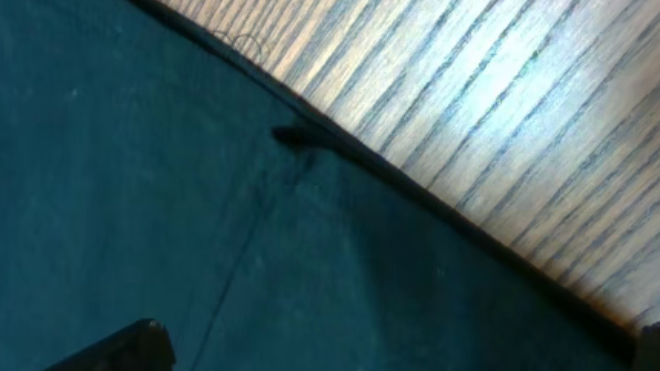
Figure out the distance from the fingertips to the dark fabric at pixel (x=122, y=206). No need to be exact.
16 centimetres
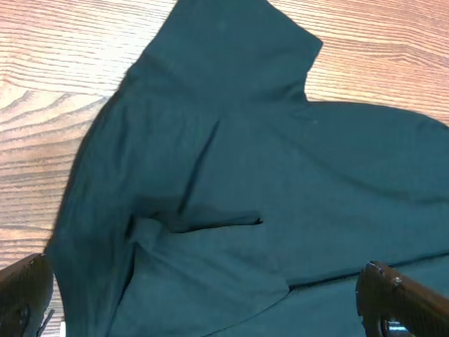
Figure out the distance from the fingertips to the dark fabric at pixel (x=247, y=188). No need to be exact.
25 centimetres
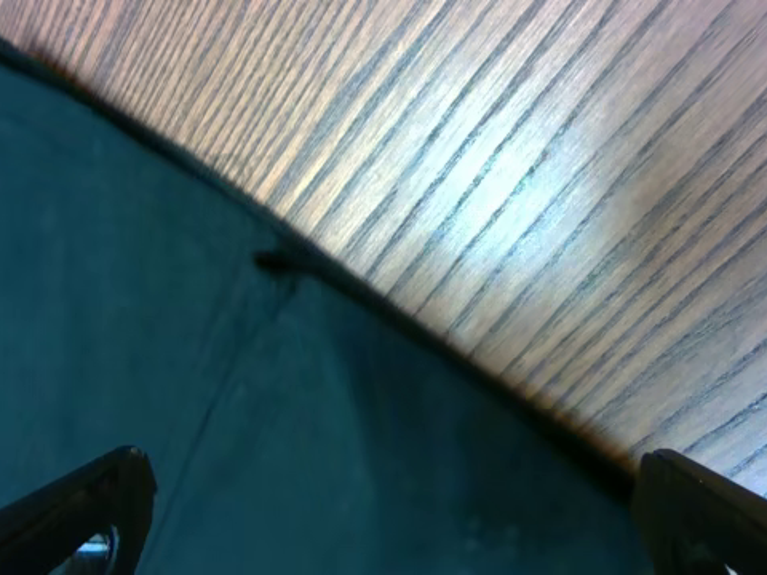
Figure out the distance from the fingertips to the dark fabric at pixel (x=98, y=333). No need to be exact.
16 centimetres
